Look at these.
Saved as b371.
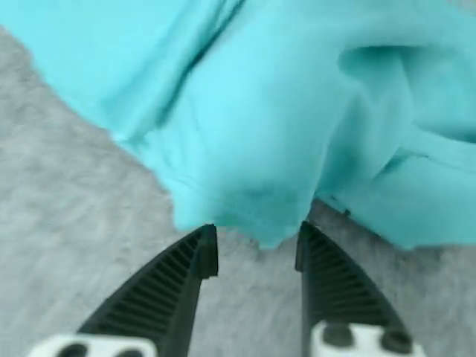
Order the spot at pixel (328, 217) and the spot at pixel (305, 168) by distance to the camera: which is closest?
the spot at pixel (305, 168)
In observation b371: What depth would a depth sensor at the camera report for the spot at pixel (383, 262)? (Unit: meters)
~0.164 metres
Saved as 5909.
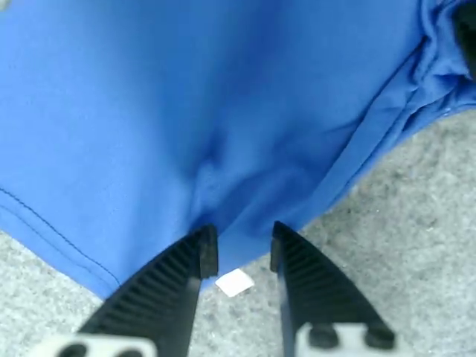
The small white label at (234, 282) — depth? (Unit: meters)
~0.184 metres
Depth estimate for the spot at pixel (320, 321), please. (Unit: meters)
~0.081 metres
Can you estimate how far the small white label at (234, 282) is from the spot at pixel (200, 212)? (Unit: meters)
~0.055 metres
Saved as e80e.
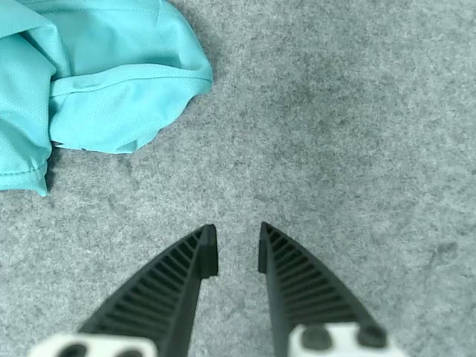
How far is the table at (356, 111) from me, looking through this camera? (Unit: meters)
~0.235 metres
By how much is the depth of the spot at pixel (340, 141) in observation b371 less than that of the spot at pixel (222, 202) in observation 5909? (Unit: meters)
0.027 metres
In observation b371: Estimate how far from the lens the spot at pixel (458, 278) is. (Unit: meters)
~0.165 metres
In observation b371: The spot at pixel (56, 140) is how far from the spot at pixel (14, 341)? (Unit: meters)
~0.097 metres
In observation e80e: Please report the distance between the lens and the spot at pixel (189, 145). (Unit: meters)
~0.232 metres
